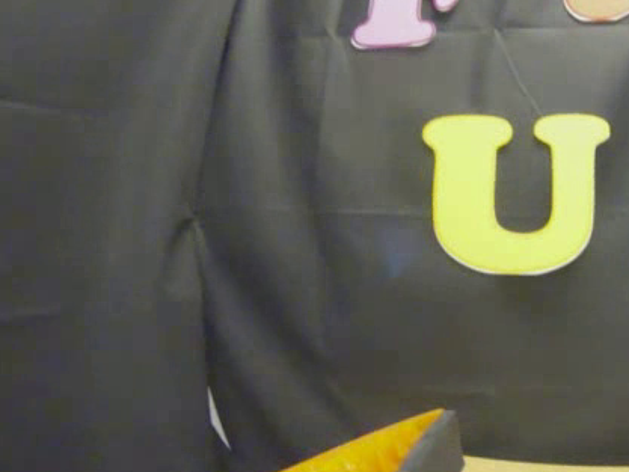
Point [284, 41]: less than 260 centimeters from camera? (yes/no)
yes
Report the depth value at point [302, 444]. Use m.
1.073 meters
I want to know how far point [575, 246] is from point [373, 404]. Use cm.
56.6 centimeters
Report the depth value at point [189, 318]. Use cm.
109.1 centimeters
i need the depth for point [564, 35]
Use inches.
29.8 inches
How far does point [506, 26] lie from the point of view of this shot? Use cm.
81.3 centimeters
